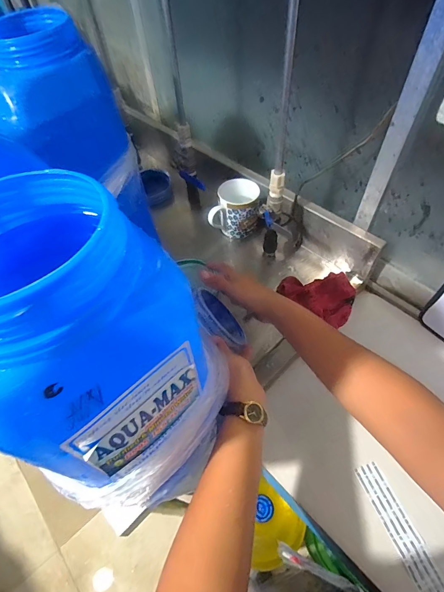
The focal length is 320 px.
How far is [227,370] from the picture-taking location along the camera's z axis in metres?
0.376

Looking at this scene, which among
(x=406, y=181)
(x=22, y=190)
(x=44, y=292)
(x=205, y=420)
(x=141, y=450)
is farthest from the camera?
(x=406, y=181)

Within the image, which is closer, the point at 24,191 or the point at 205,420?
the point at 24,191

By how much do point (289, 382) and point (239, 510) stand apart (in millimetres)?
277

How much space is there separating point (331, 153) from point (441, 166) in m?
0.213

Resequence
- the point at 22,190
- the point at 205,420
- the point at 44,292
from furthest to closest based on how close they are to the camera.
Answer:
1. the point at 205,420
2. the point at 22,190
3. the point at 44,292

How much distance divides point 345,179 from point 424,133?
190mm

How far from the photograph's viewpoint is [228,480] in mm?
323

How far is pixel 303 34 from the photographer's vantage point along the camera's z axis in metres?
0.546

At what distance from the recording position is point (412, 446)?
339 mm

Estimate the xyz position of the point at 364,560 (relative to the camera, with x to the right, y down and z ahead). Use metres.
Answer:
(0.194, 0.361, 0.436)

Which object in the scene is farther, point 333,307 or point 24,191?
point 333,307

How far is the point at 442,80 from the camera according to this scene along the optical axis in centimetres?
41.8

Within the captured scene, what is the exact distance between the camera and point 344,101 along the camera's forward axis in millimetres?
562

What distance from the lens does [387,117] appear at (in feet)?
1.668

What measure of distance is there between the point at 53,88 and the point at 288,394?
0.566 meters

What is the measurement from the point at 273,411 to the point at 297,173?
50.7 cm

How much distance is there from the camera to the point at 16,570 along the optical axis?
1.093 metres

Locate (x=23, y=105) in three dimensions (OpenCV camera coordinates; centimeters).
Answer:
(-25.0, -23.9, 40.9)

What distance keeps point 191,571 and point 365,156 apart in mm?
653

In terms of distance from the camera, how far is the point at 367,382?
0.372 metres

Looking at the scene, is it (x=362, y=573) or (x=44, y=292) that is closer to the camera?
(x=44, y=292)

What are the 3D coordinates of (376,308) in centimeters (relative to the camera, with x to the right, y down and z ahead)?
(32.4, 2.8, 68.5)
